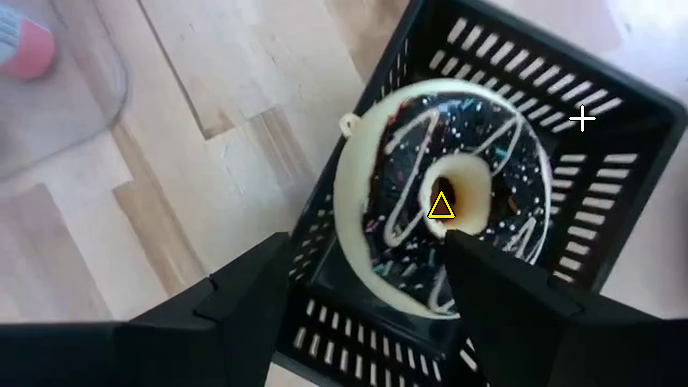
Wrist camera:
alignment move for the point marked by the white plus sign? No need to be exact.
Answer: Go 10 centimetres right and 3 centimetres up.
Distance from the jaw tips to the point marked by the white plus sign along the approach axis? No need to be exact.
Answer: Looks like 6 centimetres.
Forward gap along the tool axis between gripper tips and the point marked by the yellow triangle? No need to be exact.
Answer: About 3 centimetres.
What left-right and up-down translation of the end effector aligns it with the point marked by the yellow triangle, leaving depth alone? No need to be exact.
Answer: That's 3 centimetres right and 0 centimetres up.
